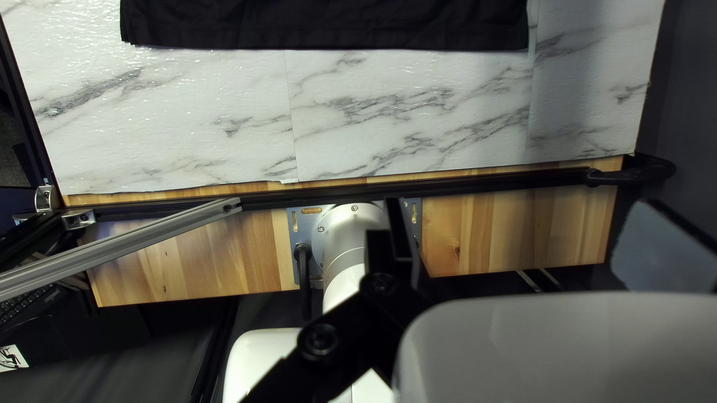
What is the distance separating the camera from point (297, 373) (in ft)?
0.295

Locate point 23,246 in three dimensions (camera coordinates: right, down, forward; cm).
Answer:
(-36.9, 5.0, 42.8)

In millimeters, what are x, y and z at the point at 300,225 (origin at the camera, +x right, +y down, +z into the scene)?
(-82, 34, 556)

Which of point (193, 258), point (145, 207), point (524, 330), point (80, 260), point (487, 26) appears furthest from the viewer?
point (193, 258)

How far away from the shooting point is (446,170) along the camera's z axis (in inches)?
21.55

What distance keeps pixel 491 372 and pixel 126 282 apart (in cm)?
61.9

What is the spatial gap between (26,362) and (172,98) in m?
0.739

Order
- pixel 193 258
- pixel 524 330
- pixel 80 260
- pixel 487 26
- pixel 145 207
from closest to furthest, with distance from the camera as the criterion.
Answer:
pixel 524 330 → pixel 80 260 → pixel 487 26 → pixel 145 207 → pixel 193 258

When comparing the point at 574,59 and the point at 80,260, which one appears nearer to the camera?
the point at 80,260

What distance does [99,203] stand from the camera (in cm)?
51.4

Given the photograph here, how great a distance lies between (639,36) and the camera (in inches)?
20.04

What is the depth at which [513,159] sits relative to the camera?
0.551 metres

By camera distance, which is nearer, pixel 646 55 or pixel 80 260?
pixel 80 260

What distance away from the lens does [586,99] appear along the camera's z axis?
0.531 metres

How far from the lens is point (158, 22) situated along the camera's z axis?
0.448 metres

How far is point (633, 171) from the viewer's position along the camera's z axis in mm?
541

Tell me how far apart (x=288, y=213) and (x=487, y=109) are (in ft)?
0.971

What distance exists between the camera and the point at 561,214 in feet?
1.934

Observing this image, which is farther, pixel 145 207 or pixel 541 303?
pixel 145 207

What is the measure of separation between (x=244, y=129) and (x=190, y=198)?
0.397ft

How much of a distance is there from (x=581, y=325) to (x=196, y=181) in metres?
0.513

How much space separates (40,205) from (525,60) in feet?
2.106

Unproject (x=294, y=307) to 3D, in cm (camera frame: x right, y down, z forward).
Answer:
(-17.5, 29.0, 108.7)
